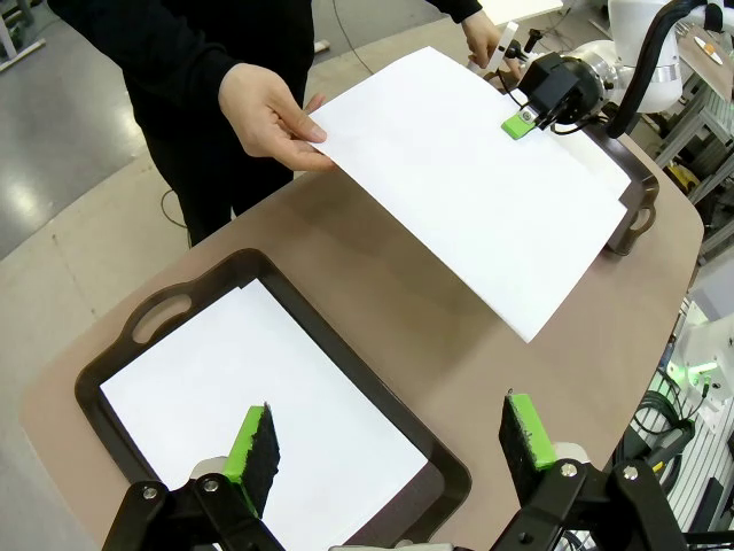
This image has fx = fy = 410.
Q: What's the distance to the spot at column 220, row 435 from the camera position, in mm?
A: About 420 mm
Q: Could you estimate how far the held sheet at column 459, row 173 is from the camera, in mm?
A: About 384 mm
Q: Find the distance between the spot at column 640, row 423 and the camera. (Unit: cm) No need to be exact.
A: About 68 cm
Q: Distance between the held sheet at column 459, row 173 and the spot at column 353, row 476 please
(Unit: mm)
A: About 339 mm
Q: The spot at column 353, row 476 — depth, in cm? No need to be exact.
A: About 43 cm
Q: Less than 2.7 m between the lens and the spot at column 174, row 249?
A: Yes
